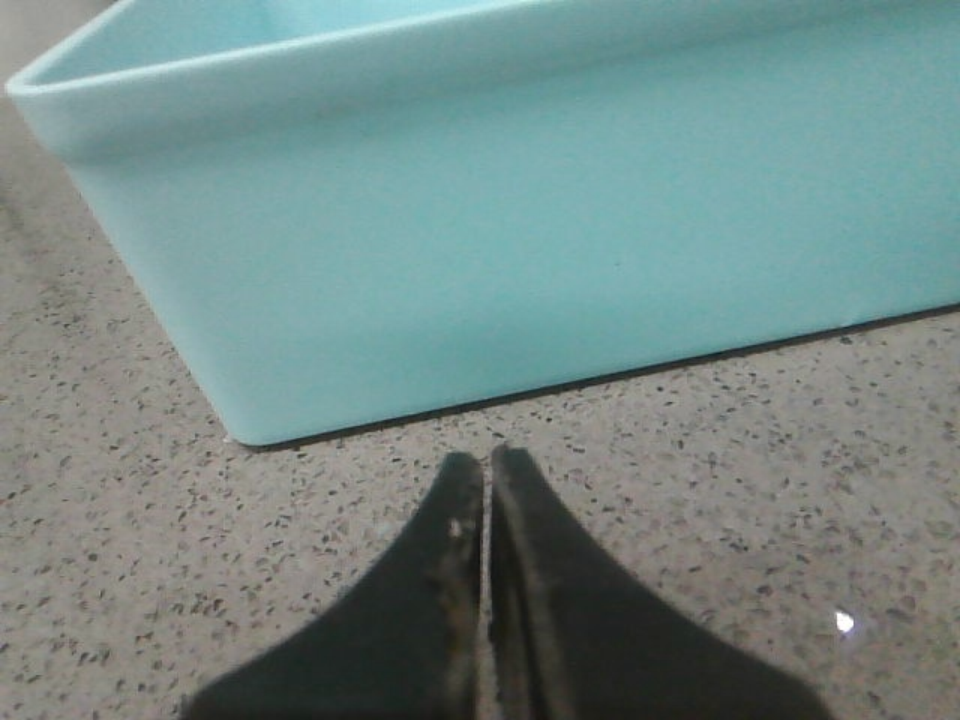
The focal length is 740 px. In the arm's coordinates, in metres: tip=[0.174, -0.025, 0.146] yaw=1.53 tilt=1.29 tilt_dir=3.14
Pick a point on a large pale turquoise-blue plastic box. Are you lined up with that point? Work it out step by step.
Large pale turquoise-blue plastic box: at (495, 225)
Going straight down, the gripper lands at: (495, 675)
Gap right in the image ≈ 0.005 m
Gap up in the image ≈ 0.069 m
Image right, in the arm's axes = (cos(yaw), sin(yaw)) = (cos(1.53), sin(1.53)) = (0.041, 0.999)
Image up, in the arm's axes = (-sin(yaw), cos(yaw)) = (-0.999, 0.041)
Move = gap right × image right + gap up × image up = 0.005 × (0.041, 0.999) + 0.069 × (-0.999, 0.041) = (-0.069, 0.008) m
New position = tip + move = (0.174, -0.025) + (-0.069, 0.008) = (0.105, -0.017) m
Distance to move = √((-0.069)² + 0.008²) = 0.069 m
Lined up (within 0.02 m)? 0.069 ≥ 0.02, so no
